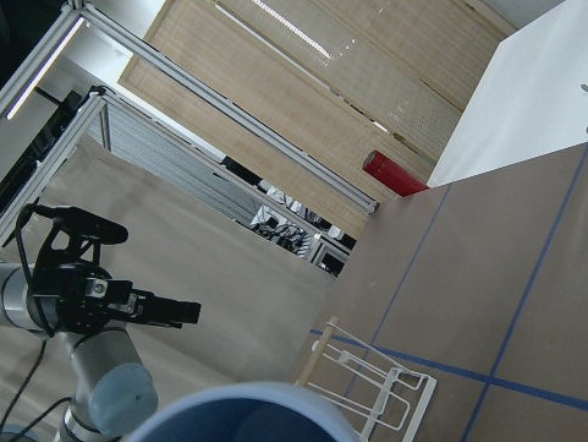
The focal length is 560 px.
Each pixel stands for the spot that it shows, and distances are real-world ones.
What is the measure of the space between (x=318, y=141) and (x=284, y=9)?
518 millimetres

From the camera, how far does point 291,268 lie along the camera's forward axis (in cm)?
210.8

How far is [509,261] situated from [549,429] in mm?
304

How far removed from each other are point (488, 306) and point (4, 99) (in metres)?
1.14

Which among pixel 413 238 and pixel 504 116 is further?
pixel 504 116

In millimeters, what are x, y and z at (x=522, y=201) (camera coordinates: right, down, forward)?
(380, -33, 916)

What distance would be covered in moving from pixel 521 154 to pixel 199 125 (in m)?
1.13

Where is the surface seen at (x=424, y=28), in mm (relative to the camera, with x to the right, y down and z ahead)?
(540, -793, 2301)

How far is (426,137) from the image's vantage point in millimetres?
2126

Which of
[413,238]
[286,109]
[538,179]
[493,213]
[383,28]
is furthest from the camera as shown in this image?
[383,28]

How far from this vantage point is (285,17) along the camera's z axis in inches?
80.79

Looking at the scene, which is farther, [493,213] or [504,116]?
[504,116]

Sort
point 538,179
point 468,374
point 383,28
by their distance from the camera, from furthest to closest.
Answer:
point 383,28, point 538,179, point 468,374

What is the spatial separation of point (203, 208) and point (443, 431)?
56.67 inches

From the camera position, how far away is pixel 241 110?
1.49 meters

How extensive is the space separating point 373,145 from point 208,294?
79.1 cm

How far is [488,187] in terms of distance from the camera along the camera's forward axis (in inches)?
41.57

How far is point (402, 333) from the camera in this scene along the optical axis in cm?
104.0

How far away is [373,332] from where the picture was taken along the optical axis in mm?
1160

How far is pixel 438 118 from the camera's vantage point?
2218 mm

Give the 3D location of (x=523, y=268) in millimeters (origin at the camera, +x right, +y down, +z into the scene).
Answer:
(338, 70, 811)

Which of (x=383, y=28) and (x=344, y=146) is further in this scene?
(x=383, y=28)

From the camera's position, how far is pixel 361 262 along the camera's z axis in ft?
4.78
